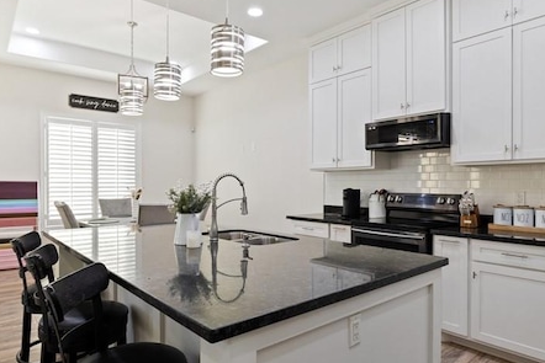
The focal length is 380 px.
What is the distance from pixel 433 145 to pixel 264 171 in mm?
2902

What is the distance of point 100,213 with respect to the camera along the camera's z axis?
21.0 ft

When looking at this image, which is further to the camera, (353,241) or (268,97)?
(268,97)

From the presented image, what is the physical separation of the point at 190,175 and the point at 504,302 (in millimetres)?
5905

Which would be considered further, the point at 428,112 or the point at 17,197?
the point at 17,197

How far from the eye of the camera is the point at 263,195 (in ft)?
18.7

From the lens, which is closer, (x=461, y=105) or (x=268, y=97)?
(x=461, y=105)

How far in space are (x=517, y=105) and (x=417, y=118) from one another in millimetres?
753

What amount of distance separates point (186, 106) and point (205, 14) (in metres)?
3.77

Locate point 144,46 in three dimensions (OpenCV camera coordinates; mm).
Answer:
(-1860, -1975, 5594)

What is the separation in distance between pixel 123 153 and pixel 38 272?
5.55 m

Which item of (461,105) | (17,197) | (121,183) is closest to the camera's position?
(461,105)

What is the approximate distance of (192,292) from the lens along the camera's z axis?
1272mm

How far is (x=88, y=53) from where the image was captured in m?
5.73

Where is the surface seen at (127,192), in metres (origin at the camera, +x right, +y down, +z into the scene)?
(-2.56, 0.20, 6.75)

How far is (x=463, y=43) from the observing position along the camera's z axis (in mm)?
3082

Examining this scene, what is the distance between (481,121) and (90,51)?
17.6 ft

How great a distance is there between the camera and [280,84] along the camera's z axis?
5.42 meters

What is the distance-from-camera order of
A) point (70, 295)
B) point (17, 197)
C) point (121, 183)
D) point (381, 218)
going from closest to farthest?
point (70, 295) < point (381, 218) < point (17, 197) < point (121, 183)

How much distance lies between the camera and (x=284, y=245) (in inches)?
84.2

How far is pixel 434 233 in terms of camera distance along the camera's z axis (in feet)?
9.68

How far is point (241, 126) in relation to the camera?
6.24 metres

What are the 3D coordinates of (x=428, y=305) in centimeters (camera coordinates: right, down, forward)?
(72, 58, 177)
